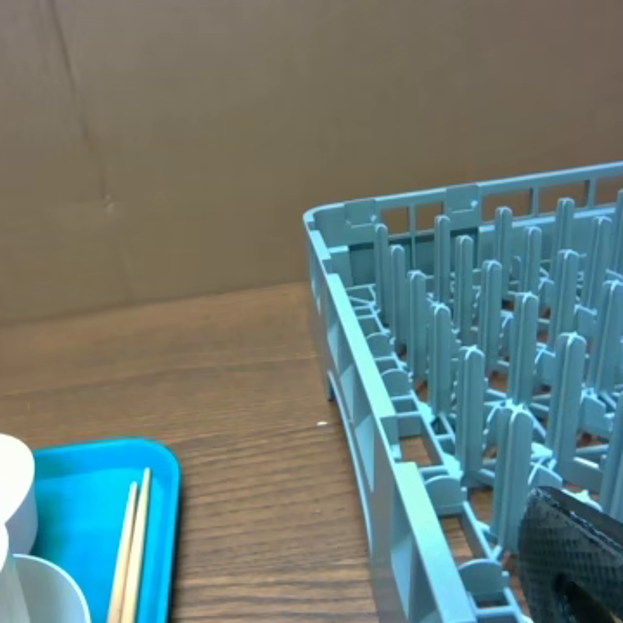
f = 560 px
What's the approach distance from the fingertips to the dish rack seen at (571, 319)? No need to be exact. ~0.27 m
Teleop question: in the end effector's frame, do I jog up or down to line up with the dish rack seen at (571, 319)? Down
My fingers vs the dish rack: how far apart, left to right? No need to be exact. Right 0.21 m
